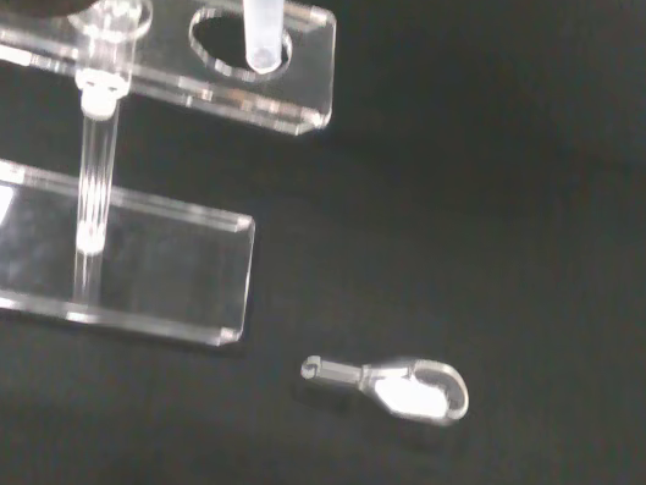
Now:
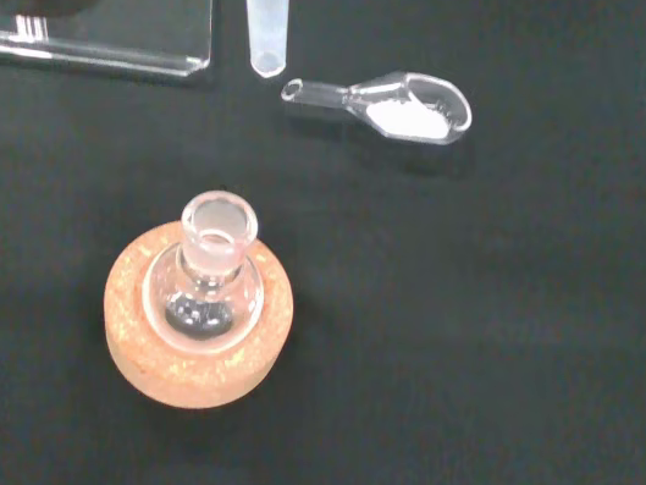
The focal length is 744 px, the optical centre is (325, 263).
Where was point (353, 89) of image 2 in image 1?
[365, 369]
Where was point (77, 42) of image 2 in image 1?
[125, 310]
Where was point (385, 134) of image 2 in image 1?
[391, 412]
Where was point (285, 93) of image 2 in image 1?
[304, 368]
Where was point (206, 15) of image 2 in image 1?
[241, 286]
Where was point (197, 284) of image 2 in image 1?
out of view
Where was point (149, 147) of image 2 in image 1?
[178, 416]
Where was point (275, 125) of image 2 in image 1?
[292, 396]
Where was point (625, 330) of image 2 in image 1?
out of view
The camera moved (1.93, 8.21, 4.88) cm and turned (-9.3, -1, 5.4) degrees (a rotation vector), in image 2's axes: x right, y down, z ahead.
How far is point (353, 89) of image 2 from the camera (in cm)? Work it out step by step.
Same point in image 1: (365, 369)
Lens distortion: small
With the camera's turn undone = (365, 369) rotated by (9.3, 1, -5.4) degrees = (382, 243)
Parallax in y = 243 - 89 = 154 px
Pixels from centre = 243 - 263 = -20 px
Depth = (focal length * move down - pixels from centre * move ahead) / parallax = (744 * 8.21 - (-20) * 4.88) / 154 = (6108.24 - (-97.6)) / 154 = 6205.84 / 154 = 40.3 cm
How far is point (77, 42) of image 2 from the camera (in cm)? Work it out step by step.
Same point in image 1: (125, 310)
Lens distortion: small
With the camera's turn undone = (125, 310) rotated by (9.3, 1, -5.4) degrees = (138, 207)
Parallax in y = 207 - 42 = 165 px
Pixels from centre = 207 - 263 = -56 px
Depth = (focal length * move down - pixels from centre * move ahead) / parallax = (744 * 8.21 - (-56) * 4.88) / 165 = (6108.24 - (-273.28)) / 165 = 6381.52 / 165 = 38.7 cm
